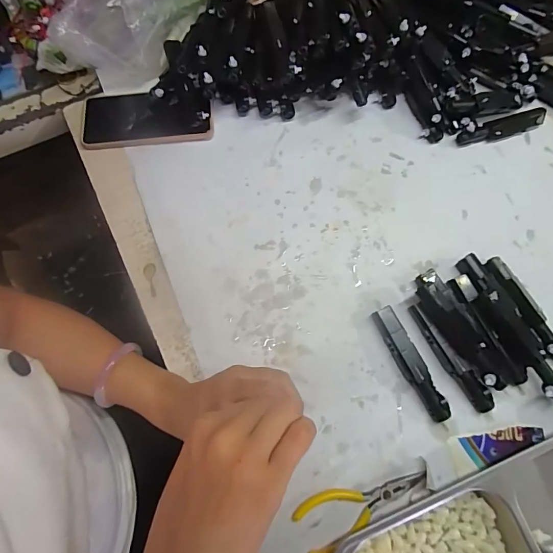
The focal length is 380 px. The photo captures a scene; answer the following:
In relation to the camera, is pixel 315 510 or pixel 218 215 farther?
pixel 218 215

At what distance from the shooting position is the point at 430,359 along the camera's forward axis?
397 millimetres

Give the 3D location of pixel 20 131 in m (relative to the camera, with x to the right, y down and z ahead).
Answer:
(-0.346, -0.199, 0.496)

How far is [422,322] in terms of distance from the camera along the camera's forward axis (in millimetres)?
408

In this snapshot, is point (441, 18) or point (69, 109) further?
point (69, 109)

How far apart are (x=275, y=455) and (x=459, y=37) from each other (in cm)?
53.0

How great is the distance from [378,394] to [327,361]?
61 millimetres

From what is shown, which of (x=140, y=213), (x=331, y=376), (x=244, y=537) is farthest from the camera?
(x=140, y=213)

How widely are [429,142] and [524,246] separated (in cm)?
17.3

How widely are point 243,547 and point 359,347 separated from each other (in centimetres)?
24.7

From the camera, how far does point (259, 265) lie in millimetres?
436

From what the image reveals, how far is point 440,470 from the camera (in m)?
0.371

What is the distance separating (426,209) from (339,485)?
316 millimetres

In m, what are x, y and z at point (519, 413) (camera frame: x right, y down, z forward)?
(0.243, 0.134, 0.385)

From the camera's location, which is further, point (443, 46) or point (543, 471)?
point (443, 46)

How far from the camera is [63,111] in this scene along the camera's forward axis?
0.490 meters

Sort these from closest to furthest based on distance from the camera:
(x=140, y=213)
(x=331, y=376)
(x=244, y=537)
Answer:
1. (x=244, y=537)
2. (x=331, y=376)
3. (x=140, y=213)

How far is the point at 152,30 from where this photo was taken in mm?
452

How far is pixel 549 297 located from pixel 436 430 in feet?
0.665

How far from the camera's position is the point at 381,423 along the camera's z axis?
1.290 feet

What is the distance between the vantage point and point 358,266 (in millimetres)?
438

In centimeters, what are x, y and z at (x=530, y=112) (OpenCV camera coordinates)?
(33.0, -21.5, 46.4)

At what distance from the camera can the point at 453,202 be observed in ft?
1.496
